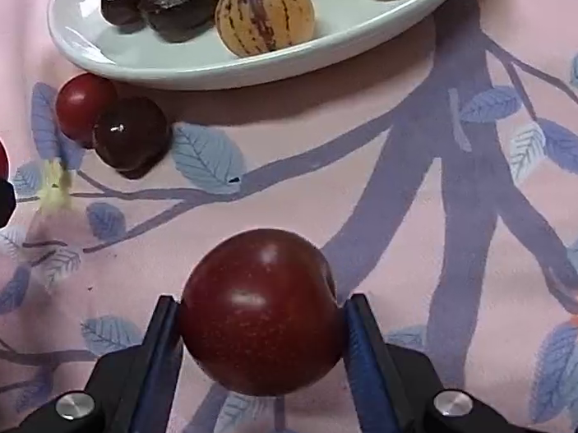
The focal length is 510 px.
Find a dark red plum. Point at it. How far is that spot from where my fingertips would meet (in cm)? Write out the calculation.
Where the fingertips would meet: at (268, 321), depth ≈ 12.9 cm
Dark red plum: at (261, 309), depth ≈ 10.3 cm
Forward = object depth − fingertip depth = 10.3 − 12.9 = -2.6 cm
Right of the fingertips ≈ -0.2 cm
Down from the fingertips ≈ -1.0 cm
Straight-line distance = √(forward² + right² + down²) = √((-2.6)² + (-0.2)² + (-1.0)²) = 2.8 cm
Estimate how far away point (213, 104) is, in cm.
22.4
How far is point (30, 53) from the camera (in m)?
0.296
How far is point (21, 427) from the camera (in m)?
0.069
